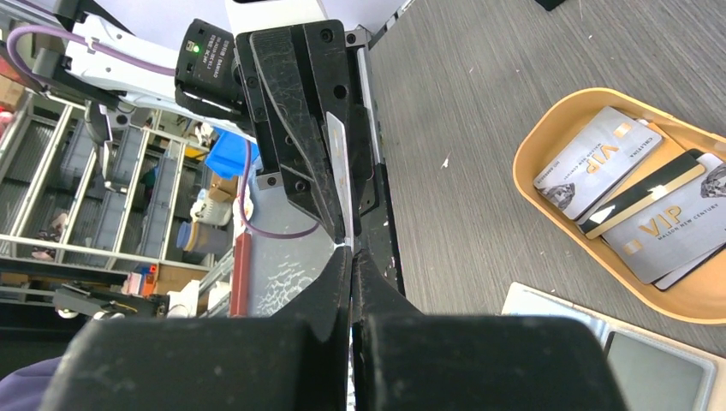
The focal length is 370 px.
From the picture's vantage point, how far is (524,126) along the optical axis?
37.9 centimetres

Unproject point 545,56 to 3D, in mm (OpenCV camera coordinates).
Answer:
(193, -159, 379)

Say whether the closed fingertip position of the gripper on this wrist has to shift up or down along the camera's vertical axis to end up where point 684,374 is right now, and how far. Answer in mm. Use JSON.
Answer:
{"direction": "down", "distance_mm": 86}

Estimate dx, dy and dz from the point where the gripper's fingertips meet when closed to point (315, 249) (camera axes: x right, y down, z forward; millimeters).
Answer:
(-72, 50, 495)

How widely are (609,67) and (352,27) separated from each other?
0.524 meters

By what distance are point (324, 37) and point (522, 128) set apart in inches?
10.12

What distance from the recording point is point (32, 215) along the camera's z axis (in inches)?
128.47

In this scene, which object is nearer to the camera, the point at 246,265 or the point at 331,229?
the point at 331,229

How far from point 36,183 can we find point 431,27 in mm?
4088

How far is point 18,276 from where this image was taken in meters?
3.378

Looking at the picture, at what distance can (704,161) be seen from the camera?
0.249 metres

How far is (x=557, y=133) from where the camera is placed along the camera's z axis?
0.324 metres

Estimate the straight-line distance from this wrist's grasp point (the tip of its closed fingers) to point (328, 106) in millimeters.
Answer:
91

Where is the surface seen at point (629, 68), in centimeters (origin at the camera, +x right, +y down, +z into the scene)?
(22.9, -12.0, 31.0)

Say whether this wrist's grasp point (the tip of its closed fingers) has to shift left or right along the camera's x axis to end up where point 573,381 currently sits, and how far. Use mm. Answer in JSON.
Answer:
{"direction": "right", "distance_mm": 21}

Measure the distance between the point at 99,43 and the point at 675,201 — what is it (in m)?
0.508

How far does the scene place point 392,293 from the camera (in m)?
0.094

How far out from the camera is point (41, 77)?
1.161ft

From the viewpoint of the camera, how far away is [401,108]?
556 mm

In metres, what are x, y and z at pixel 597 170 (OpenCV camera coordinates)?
(0.191, -0.032, 0.294)

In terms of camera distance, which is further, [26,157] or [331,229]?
[26,157]

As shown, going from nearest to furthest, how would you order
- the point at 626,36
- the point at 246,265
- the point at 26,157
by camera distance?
the point at 626,36
the point at 246,265
the point at 26,157

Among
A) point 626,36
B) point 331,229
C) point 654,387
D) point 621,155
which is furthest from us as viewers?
point 626,36

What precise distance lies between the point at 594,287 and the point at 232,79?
1.064 ft

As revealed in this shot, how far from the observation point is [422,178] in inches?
18.90

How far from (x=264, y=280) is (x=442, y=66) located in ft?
1.762
